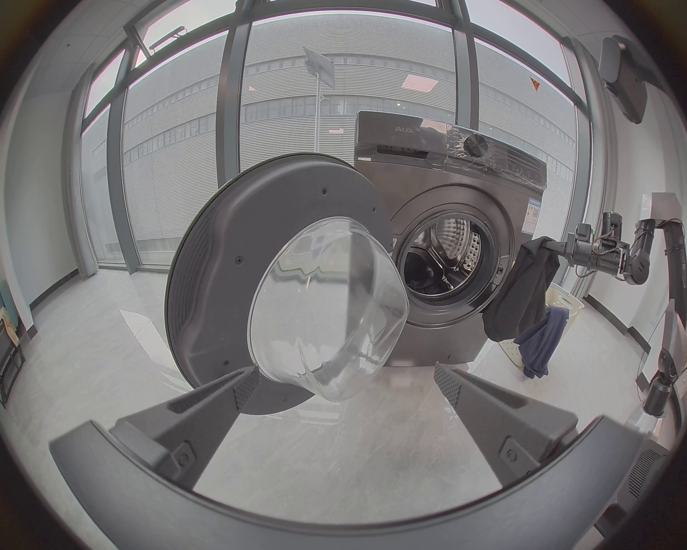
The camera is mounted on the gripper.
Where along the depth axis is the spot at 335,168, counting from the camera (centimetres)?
21.8 cm.

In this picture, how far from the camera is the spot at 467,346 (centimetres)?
63.9 cm.

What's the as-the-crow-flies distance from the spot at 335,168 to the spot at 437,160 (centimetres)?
30.2 cm.

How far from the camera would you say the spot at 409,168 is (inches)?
14.9 in.

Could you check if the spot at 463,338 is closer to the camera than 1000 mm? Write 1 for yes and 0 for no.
1

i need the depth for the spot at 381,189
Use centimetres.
41.0 cm.

